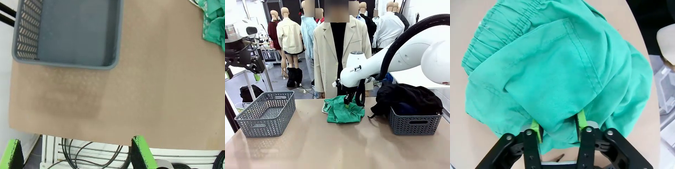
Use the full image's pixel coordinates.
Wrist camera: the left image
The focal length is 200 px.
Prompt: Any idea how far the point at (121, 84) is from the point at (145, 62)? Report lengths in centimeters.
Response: Close to 8.3 cm.

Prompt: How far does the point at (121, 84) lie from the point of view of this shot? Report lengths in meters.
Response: About 0.512 m.

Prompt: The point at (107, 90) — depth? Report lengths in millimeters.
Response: It's roughly 513 mm from the lens.

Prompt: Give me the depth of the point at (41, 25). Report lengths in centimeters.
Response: I'd estimate 50.0 cm.

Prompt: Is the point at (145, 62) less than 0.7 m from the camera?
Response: yes

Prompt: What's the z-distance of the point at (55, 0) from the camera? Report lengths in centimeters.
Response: Maybe 49.8 cm.

